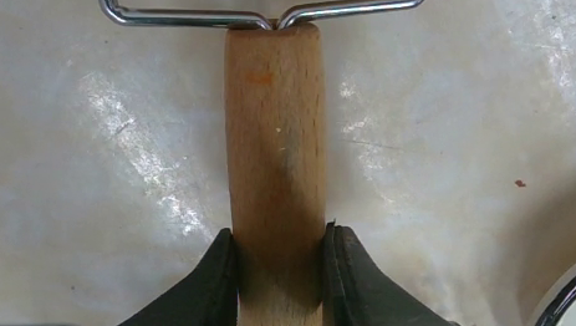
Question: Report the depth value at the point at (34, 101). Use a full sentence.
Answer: The point at (34, 101) appears at a camera distance of 14.5 centimeters.

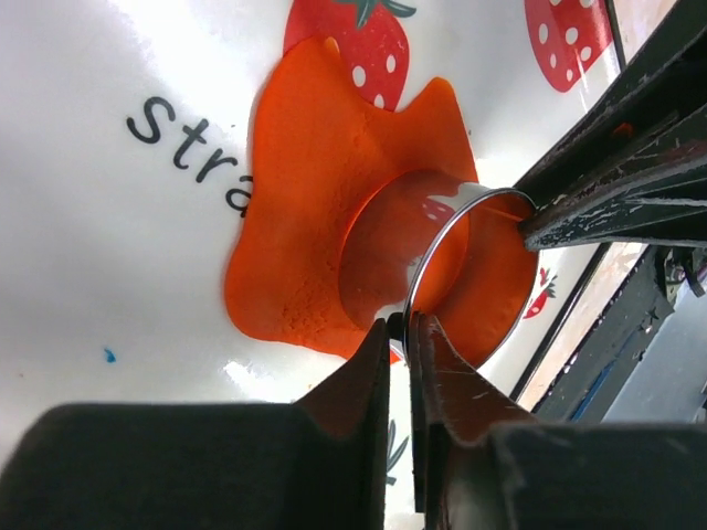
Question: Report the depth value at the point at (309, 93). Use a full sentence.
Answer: The point at (309, 93) appears at a camera distance of 13.8 centimeters.

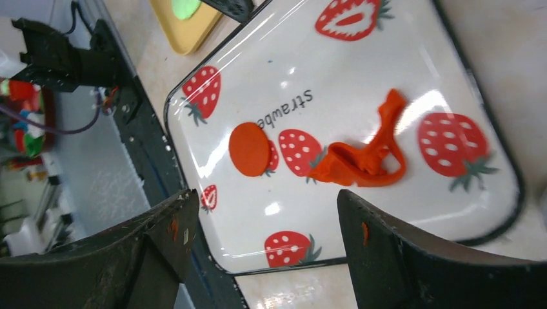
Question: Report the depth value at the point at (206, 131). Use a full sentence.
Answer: The point at (206, 131) appears at a camera distance of 37.8 centimeters.

